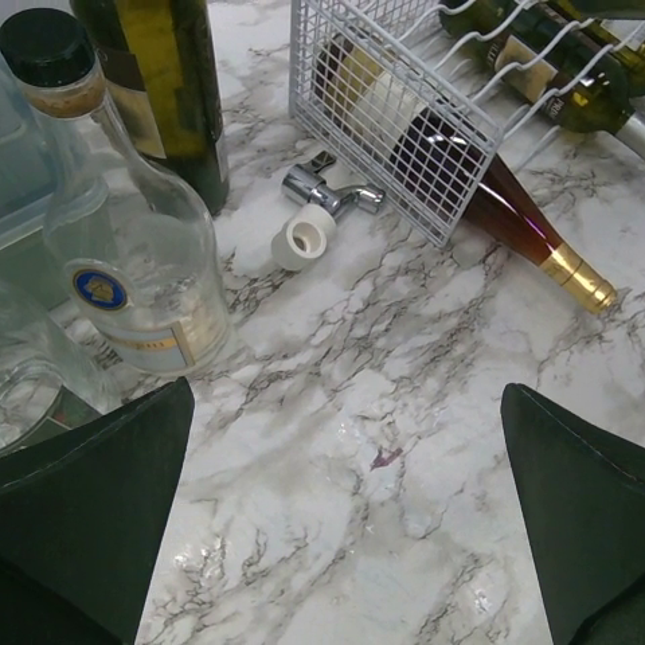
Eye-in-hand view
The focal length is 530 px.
**From the camera's view, does putting your hand on the right side of the amber wine bottle at pixel (411, 135) and pushing move the amber wine bottle at pixel (411, 135) toward the gold cap at pixel (567, 268)?**
No

**From the camera's view, which way should the gold cap at pixel (567, 268) not be slid if it is meant to get closer to the amber wine bottle at pixel (411, 135) sideways: right or left?**
Right

